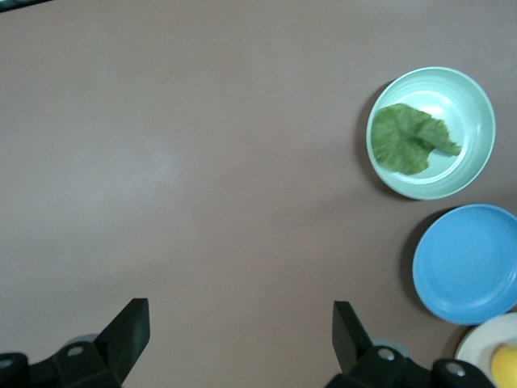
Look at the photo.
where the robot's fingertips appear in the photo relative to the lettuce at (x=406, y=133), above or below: below
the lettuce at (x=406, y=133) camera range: 0.486 m
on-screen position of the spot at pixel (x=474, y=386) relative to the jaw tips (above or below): below
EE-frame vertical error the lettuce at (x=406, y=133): up: 0.133 m
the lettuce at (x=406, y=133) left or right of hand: right
